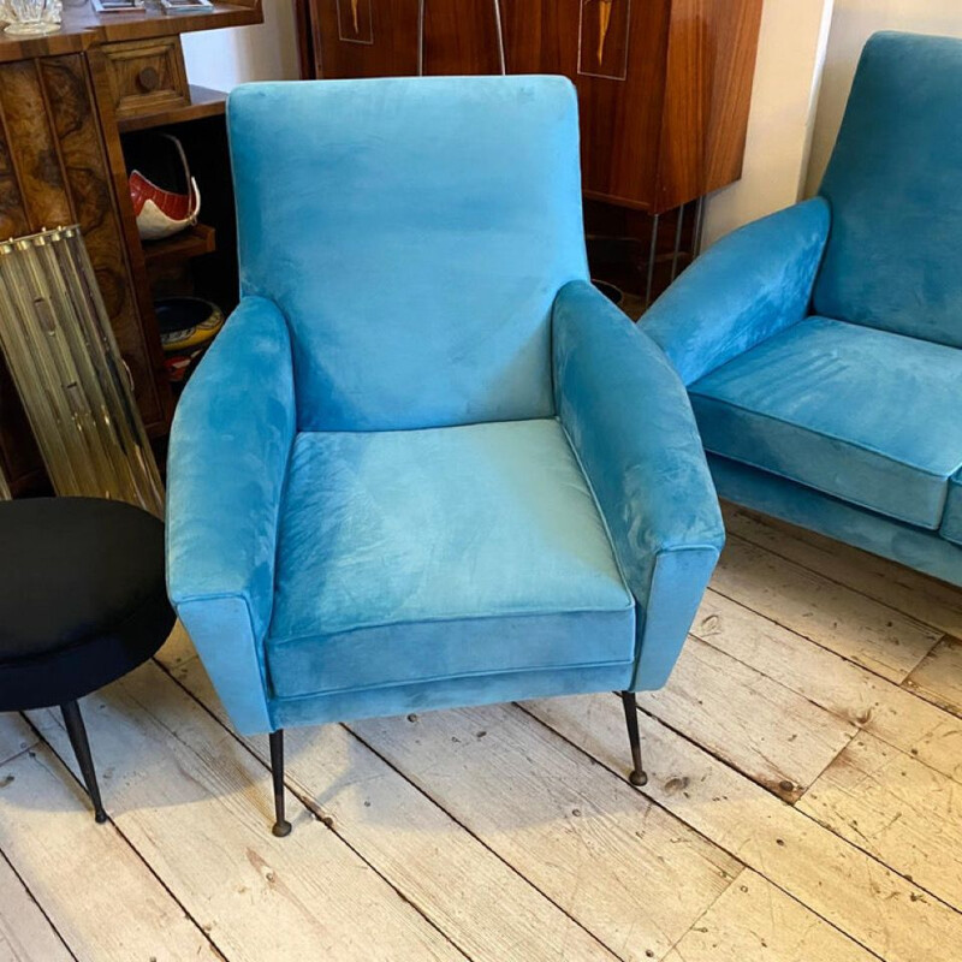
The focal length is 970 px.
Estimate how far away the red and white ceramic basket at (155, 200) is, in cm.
198.2
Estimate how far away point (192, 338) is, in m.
2.168
